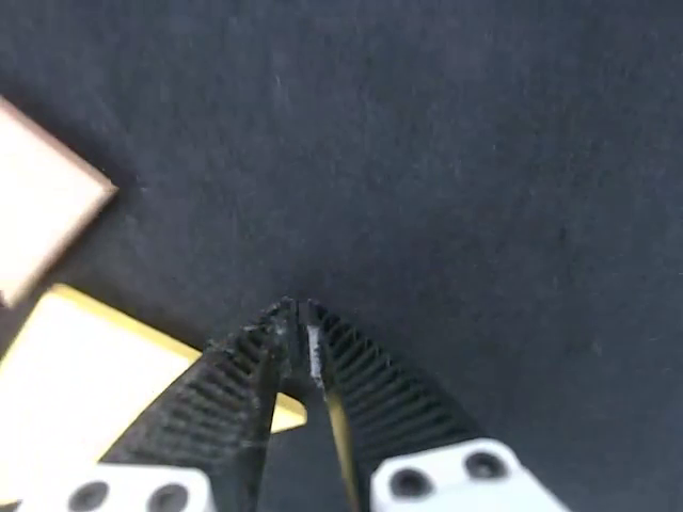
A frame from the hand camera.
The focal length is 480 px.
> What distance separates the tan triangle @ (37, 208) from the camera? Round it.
10cm
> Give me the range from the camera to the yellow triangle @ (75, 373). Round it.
12cm
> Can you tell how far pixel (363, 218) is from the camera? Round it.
12cm
